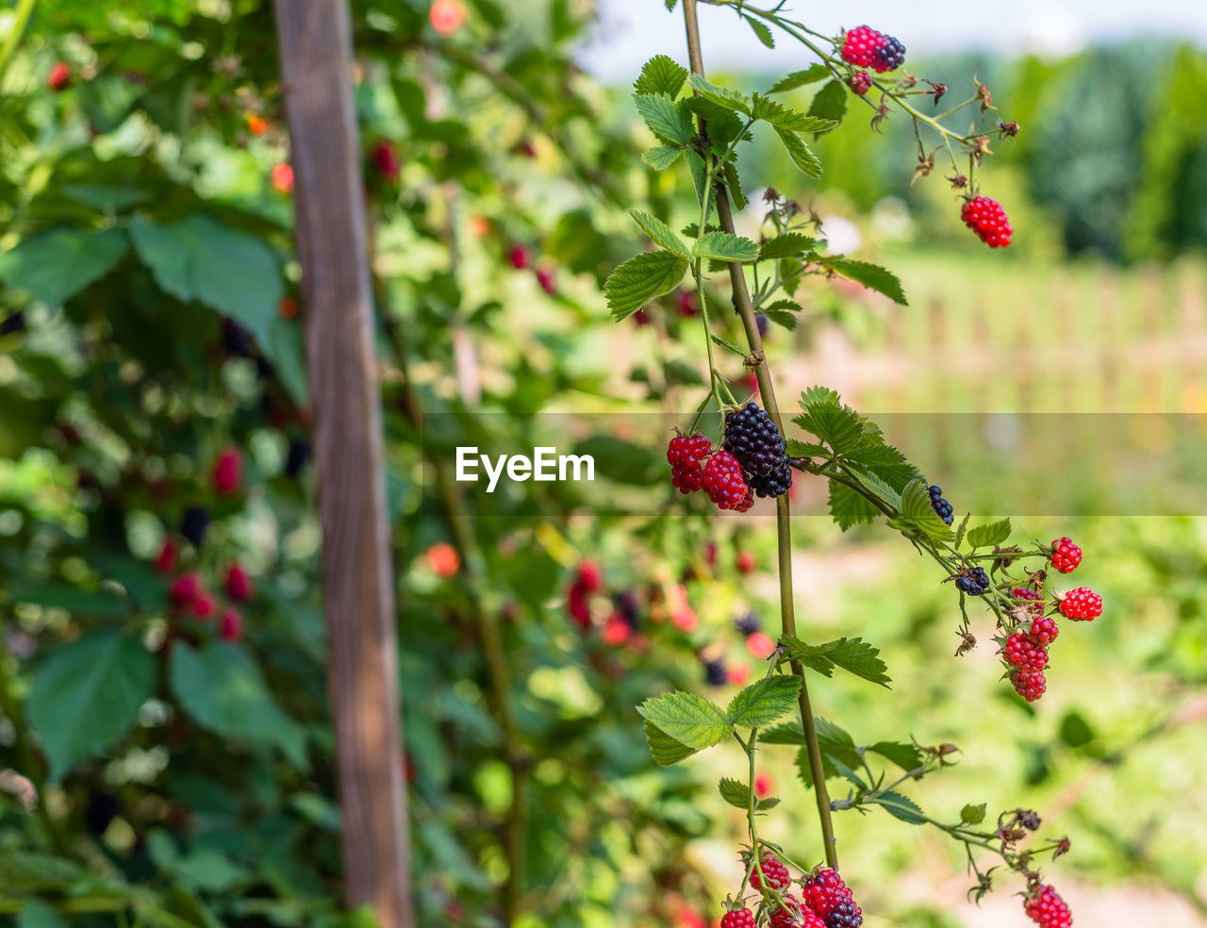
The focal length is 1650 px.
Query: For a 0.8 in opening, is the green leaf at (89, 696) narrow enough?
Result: Nope.
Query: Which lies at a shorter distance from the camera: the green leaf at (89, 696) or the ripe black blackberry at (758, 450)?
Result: The ripe black blackberry.
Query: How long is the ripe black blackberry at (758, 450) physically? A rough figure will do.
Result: 1 in.
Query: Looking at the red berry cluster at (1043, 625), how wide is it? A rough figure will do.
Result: 1 in.
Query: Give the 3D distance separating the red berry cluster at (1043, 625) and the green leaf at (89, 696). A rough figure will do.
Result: 19 in.
